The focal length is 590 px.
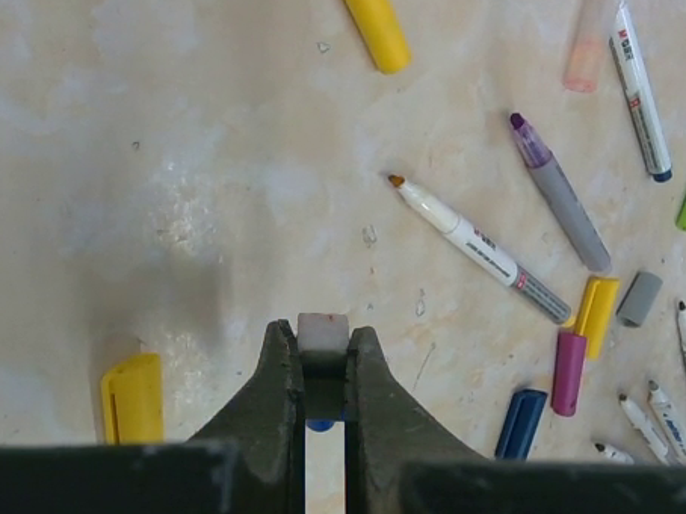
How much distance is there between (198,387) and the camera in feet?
0.553

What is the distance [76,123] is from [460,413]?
0.185 metres

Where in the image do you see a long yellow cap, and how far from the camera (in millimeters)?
(366, 0), 171 millimeters

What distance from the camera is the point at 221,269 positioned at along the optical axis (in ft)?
0.547

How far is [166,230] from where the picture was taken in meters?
0.155

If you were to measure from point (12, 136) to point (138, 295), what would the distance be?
48 millimetres

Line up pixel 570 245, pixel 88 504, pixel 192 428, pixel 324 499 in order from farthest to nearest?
pixel 570 245, pixel 192 428, pixel 324 499, pixel 88 504

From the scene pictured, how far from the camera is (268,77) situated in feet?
0.544

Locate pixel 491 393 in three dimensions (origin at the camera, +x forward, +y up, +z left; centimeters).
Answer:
(26.0, -6.0, -6.5)

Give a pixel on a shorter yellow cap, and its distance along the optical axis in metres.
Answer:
(132, 398), 0.147 metres

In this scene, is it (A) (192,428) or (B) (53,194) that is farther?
(A) (192,428)

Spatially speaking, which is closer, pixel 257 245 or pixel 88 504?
pixel 88 504

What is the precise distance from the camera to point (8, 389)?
13.7cm

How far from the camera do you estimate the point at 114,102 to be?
141 mm

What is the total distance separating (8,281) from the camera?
13.3 cm

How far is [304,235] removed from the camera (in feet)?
0.599

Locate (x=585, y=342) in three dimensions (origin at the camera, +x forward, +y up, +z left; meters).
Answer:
(0.280, -0.040, -0.114)

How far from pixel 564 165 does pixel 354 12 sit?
133 millimetres

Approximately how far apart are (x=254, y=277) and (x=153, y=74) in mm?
62
